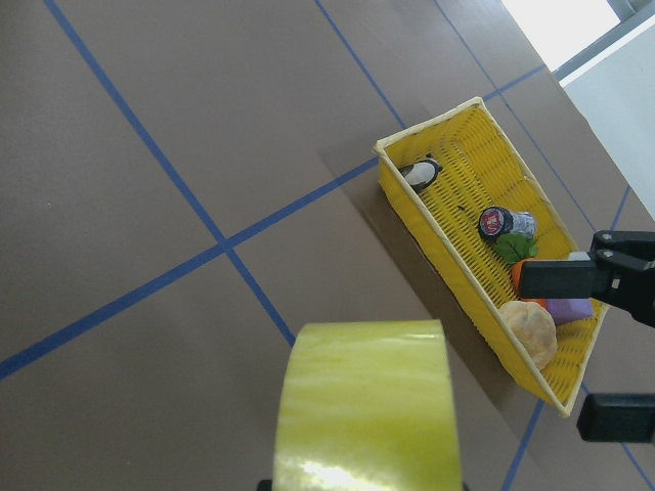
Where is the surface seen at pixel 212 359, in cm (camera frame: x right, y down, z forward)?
(-9.7, 9.4, 40.0)

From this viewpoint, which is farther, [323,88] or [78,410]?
[323,88]

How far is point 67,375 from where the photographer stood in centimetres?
33.2

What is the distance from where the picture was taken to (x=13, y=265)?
1.110ft

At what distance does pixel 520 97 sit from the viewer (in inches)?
40.57

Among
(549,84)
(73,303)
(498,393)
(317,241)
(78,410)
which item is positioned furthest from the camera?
(549,84)

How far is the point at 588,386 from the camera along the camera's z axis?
72.2cm

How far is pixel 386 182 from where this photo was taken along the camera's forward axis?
58.3 centimetres

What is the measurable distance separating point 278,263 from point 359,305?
0.107m

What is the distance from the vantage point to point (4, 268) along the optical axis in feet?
1.095

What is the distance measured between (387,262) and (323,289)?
4.46 inches

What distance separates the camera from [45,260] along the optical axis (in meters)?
0.352

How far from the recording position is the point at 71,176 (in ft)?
1.271

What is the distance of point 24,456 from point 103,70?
13.07 inches

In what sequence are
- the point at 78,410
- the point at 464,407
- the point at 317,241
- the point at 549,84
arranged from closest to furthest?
1. the point at 78,410
2. the point at 317,241
3. the point at 464,407
4. the point at 549,84

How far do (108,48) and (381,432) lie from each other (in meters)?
0.465

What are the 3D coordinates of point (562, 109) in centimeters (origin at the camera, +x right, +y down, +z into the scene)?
(58.0, -34.0, 117.1)

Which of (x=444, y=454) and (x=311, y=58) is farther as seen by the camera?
(x=311, y=58)

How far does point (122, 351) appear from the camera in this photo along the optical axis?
36.0 cm

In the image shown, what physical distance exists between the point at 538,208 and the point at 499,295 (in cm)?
17.2

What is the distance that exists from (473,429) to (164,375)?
0.367m

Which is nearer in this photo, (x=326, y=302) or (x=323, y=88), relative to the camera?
(x=326, y=302)

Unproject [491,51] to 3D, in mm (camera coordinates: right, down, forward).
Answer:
(362, -433, 1048)
